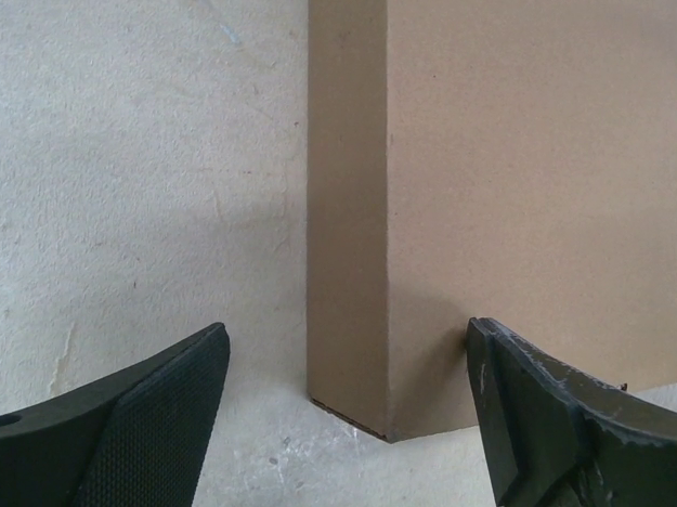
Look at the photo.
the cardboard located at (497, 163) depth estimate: 167 mm
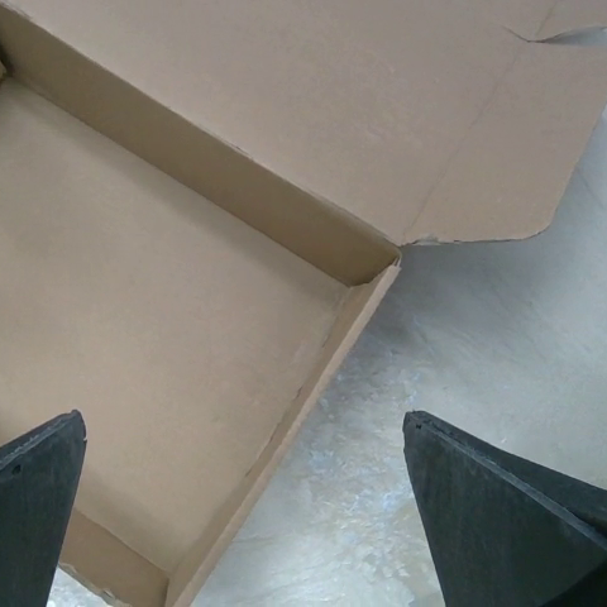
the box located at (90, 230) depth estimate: 309 mm
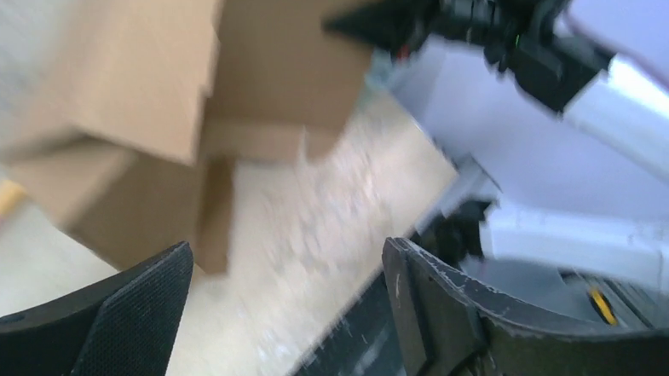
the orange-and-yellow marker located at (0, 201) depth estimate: 388 mm
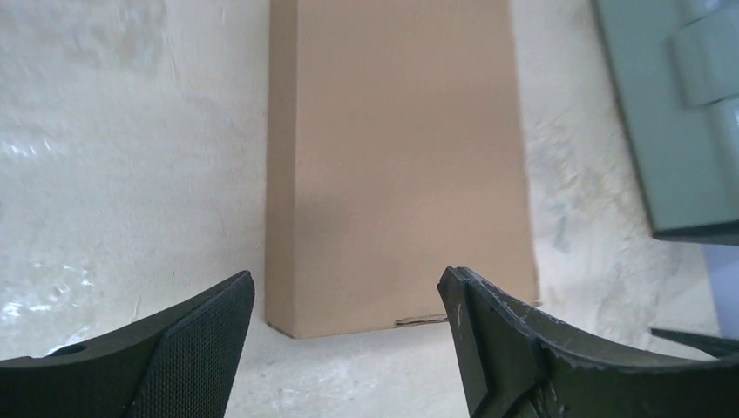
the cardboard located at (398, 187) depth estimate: 231 mm
